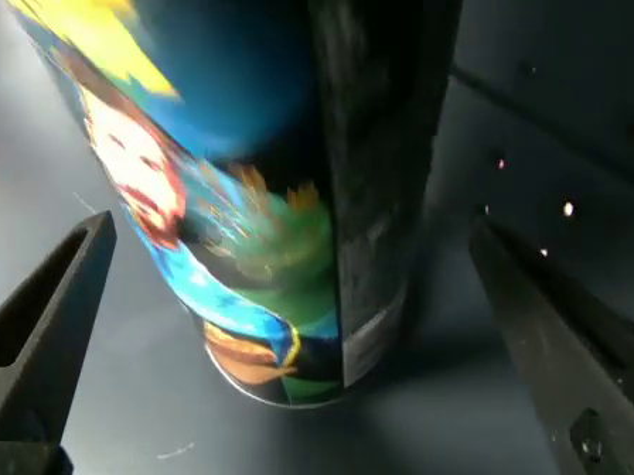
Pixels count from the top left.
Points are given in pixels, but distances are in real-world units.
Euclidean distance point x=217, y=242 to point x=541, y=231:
102 mm.
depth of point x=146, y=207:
77 mm.
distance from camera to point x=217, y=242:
78 mm.
